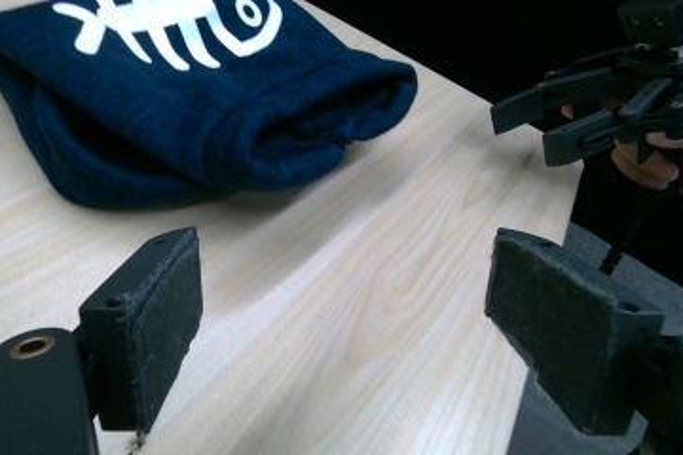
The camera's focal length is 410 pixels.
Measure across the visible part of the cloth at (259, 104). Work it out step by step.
Physical span ≈ 21.3 cm
Endpoints: (8, 104), (412, 104)
Span in the image = 412 - 8 = 404 px
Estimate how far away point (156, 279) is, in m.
0.074
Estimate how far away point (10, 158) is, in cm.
19.8
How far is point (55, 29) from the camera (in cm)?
19.0
